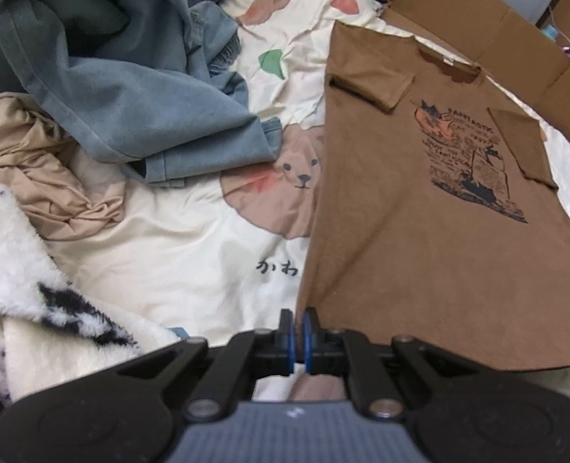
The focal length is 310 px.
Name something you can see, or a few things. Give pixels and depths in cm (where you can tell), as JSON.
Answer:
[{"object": "fluffy white blanket", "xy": [17, 266]}, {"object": "cream cartoon bed cover", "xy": [198, 241], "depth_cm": 35.1}, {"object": "tan cloth", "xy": [47, 174], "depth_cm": 29.6}, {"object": "brown T-shirt", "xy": [432, 216], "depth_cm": 39.2}]

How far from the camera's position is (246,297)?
33.5cm

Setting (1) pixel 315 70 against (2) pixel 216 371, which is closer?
(2) pixel 216 371

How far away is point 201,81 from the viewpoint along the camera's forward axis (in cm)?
34.9

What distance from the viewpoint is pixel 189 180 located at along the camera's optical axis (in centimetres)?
37.8

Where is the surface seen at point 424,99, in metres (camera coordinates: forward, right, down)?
(0.494, 0.255, -0.247)

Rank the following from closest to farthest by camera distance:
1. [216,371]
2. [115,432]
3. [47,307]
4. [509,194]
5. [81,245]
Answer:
1. [115,432]
2. [216,371]
3. [47,307]
4. [81,245]
5. [509,194]

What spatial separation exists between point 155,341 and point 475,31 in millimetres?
991

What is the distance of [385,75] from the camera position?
495 millimetres

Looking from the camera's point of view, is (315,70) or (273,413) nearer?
(273,413)

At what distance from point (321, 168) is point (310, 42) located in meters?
0.30

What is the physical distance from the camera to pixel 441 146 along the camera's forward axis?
1.493 ft

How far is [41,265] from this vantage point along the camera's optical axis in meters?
0.20

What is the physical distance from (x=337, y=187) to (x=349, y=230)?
0.180 feet

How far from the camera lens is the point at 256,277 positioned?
34.4 centimetres

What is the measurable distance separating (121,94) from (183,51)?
4.95 inches

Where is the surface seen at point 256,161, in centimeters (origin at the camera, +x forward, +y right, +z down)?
(38.4, -3.6, -8.9)

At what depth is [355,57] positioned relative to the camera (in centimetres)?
49.3
